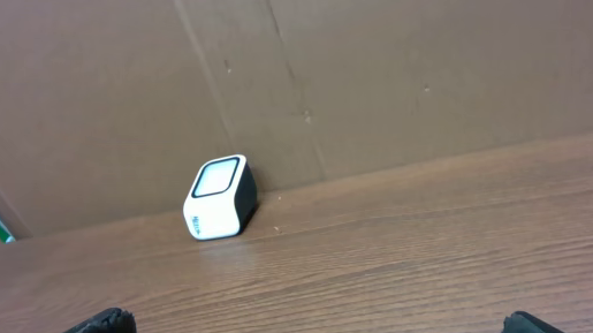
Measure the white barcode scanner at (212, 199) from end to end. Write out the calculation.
Actual size ≈ 11.7 cm
Opposite edges: (184, 205), (256, 190)
Apparent size = √((256 − 184)² + (205 − 190)²) = 74 px
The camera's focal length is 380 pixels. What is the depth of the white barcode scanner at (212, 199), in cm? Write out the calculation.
Distance from the camera = focal length × actual size / apparent size = 380 × 11.7 / 74 = 60.1 cm
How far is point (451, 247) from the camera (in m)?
0.40
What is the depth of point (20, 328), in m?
0.51
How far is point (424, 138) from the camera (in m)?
0.60
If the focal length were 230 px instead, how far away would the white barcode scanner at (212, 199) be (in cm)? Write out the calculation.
Distance from the camera = focal length × actual size / apparent size = 230 × 11.7 / 74 = 36.4 cm
